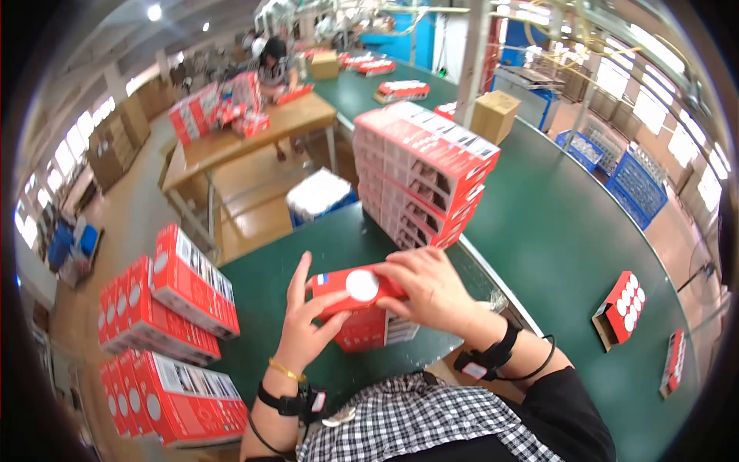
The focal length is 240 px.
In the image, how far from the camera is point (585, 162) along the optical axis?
176.3 cm

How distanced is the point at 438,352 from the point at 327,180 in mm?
1020

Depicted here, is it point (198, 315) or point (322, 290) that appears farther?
point (198, 315)

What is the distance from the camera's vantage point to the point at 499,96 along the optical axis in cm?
108.6

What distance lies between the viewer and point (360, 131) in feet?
1.81

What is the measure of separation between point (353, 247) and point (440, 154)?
0.42 metres

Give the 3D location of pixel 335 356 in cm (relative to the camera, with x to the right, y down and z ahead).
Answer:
(-11.6, 34.0, 57.8)

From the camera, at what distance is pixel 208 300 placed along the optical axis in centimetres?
45.9

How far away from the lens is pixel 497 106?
1022 millimetres

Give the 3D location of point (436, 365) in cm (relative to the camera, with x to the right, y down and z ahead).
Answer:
(15.0, 34.0, 52.1)

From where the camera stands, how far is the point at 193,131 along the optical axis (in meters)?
1.33

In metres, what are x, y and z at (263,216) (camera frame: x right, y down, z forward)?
(-1.028, -0.135, 1.942)

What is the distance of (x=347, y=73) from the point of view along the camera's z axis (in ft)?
6.83

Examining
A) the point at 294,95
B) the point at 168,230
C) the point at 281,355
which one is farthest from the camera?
the point at 294,95

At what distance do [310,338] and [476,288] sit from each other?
542mm

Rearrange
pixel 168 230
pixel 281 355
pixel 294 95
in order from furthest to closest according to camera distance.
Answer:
pixel 294 95
pixel 168 230
pixel 281 355

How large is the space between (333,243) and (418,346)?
0.41 metres

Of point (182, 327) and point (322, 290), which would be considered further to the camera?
point (182, 327)

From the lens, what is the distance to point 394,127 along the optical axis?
51.1cm

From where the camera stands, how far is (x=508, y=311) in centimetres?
61.7

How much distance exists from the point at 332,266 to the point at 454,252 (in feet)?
1.29

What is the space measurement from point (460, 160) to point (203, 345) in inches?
30.23
